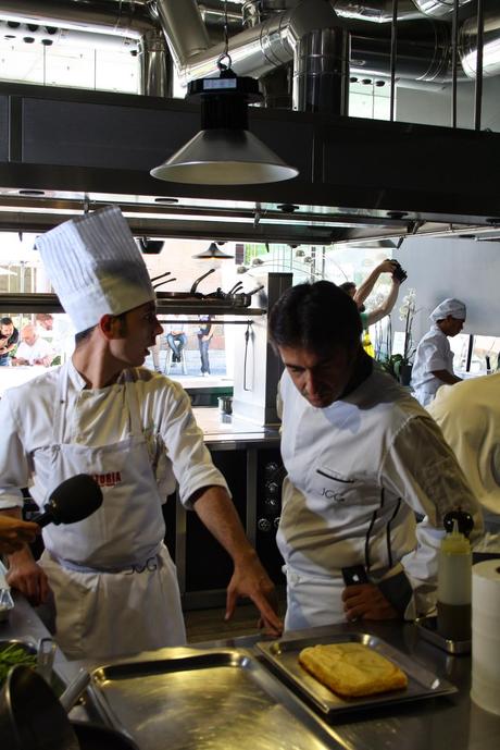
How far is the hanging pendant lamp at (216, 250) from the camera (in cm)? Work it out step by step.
Endpoints: (193, 256), (233, 256)
Real size ≈ 27.3 cm
Size in the image = 233 - 193 = 40 px
Focal length ≈ 850 px
Distance from the camera = focal length · real size / size in the image = 850 · 27.3 / 40 = 580.1 cm
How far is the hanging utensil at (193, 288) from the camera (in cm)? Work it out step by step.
Endpoints: (152, 280), (212, 273)
Real size ≈ 33.3 cm
Size in the image = √((212 - 152)² + (280 - 273)²) = 60 px
Distance from the camera = focal length · real size / size in the image = 850 · 33.3 / 60 = 471.7 cm
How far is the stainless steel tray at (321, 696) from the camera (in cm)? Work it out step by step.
Endpoints: (258, 645), (455, 692)
Real size ≈ 36.1 cm
Size in the image = √((455 - 258)² + (692 - 645)²) = 203 px
Distance from the camera = focal length · real size / size in the image = 850 · 36.1 / 203 = 151.2 cm
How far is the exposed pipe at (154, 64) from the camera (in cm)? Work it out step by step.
Endpoints: (156, 30), (156, 97)
Real size ≈ 32.7 cm
Size in the image = 97 - 30 = 67 px
Distance from the camera = focal length · real size / size in the image = 850 · 32.7 / 67 = 414.9 cm
